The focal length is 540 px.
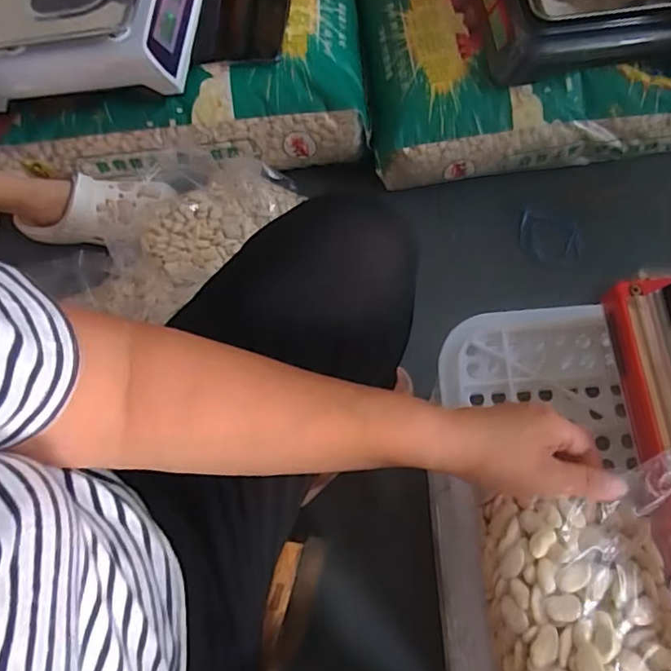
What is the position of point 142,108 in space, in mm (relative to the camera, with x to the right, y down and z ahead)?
(-279, -335, 805)

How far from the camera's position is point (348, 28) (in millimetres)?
821

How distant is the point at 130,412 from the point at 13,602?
0.119 meters

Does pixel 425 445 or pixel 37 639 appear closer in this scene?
pixel 37 639

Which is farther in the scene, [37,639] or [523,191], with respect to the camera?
[523,191]

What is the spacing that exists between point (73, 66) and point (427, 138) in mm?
498

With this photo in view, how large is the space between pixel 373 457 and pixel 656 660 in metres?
0.209

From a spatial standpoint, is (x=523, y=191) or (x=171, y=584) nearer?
(x=171, y=584)

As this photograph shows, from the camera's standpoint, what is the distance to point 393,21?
2.618 ft

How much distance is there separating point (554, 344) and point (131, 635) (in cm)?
36.1

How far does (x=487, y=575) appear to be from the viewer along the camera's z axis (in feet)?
1.211

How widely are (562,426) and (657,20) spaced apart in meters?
0.605

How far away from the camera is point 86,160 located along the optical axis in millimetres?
850

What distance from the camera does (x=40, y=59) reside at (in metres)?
0.749

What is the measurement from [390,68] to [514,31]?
0.195 metres

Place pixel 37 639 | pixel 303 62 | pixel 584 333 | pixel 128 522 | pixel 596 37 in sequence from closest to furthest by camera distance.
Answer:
pixel 37 639, pixel 128 522, pixel 584 333, pixel 596 37, pixel 303 62

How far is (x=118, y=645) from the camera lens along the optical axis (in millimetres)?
302

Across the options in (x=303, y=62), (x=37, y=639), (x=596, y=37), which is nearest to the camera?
(x=37, y=639)

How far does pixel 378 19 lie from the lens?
2.688 ft

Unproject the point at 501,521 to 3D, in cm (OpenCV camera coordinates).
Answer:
(11.6, 12.7, 37.4)

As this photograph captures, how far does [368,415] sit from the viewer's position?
13.31 inches

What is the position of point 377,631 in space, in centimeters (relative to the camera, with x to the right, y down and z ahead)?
(5.7, 37.4, 71.9)

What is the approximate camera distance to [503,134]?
753 millimetres
